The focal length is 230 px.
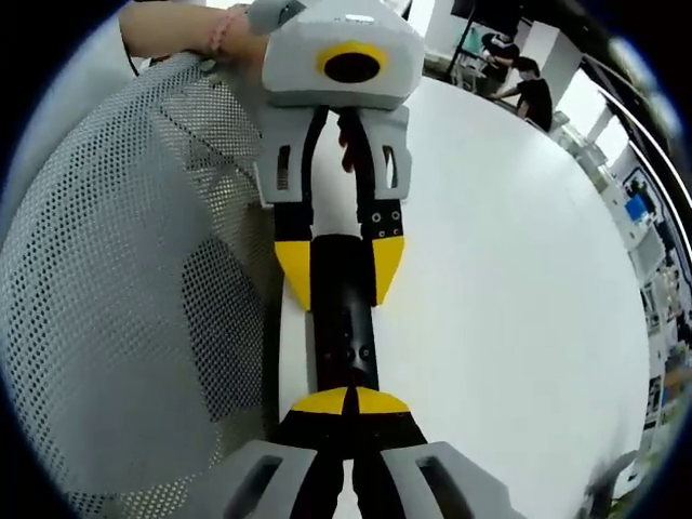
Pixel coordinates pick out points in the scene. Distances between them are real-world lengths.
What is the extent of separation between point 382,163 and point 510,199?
0.24 m

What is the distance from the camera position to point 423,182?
22.2cm

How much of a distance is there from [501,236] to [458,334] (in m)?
0.13

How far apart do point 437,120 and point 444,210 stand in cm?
23.8

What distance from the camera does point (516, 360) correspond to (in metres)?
0.15

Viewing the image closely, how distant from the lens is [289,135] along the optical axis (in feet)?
0.34

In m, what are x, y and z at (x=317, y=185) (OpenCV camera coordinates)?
(-0.027, -0.085, 0.200)

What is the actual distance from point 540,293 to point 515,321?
6.3cm

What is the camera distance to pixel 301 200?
4.66 inches

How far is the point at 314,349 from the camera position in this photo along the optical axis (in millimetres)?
139

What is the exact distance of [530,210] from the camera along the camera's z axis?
240 millimetres

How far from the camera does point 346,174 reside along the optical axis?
0.690 feet

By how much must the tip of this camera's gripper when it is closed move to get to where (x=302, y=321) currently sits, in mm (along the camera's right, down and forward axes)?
(-40, -26, 18)

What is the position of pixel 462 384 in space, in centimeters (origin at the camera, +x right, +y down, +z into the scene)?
(8.5, 8.0, 14.0)

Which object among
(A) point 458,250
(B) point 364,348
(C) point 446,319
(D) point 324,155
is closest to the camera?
(B) point 364,348

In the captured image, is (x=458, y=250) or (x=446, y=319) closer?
(x=446, y=319)

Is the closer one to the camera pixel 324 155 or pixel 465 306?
pixel 465 306

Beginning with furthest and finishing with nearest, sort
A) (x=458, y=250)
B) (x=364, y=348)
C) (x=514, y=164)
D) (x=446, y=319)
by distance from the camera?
(x=514, y=164)
(x=458, y=250)
(x=446, y=319)
(x=364, y=348)

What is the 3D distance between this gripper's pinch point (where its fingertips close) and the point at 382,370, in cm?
1.8

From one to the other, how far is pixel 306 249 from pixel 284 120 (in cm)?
7.5

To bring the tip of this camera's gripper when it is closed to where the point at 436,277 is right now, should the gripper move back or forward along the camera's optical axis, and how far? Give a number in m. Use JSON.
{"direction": "forward", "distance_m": 0.046}

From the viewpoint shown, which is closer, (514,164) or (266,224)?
(266,224)

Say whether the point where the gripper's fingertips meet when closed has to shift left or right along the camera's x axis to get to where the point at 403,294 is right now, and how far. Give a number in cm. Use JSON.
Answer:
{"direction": "right", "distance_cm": 3.1}

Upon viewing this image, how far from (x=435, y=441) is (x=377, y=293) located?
0.379 ft

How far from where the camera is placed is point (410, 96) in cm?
34.9

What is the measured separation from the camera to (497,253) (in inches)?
7.67

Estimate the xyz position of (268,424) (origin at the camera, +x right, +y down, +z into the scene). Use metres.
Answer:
(-0.051, 0.096, 0.120)
